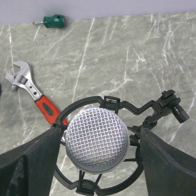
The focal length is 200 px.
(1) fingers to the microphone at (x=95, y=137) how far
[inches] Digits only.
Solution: 0.9
